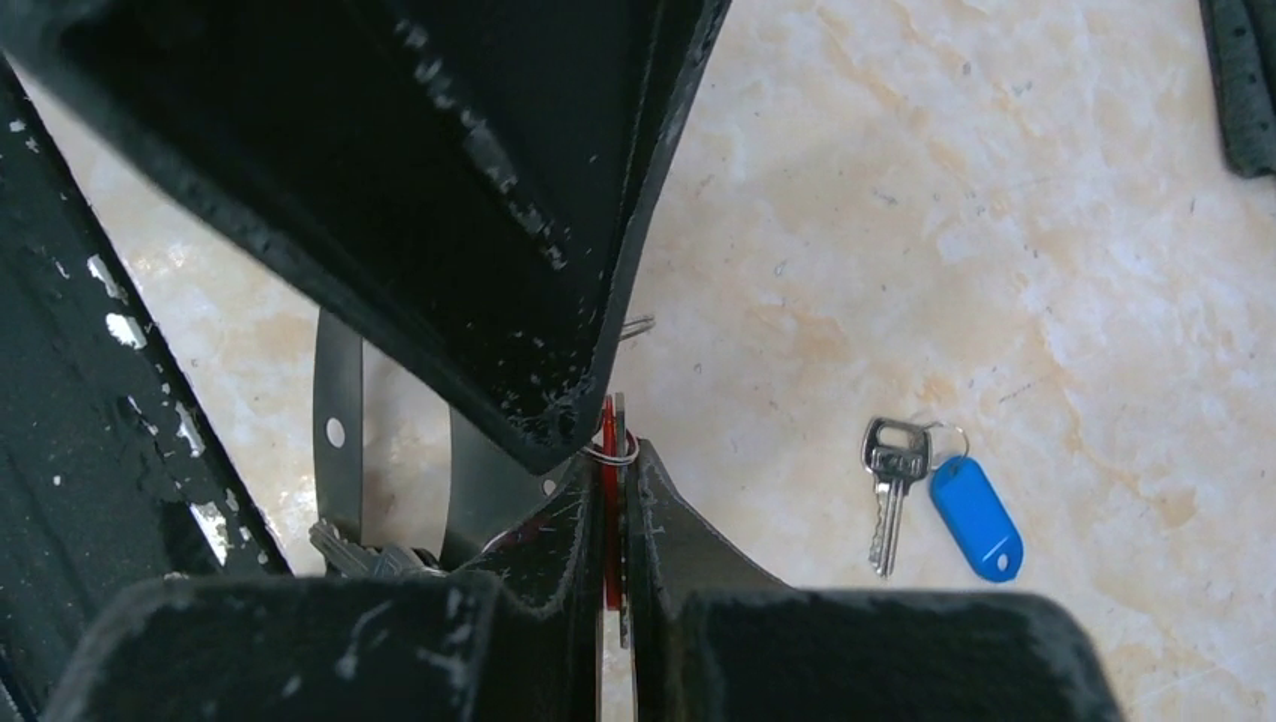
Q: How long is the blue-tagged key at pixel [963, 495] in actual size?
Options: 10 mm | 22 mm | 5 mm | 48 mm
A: 48 mm
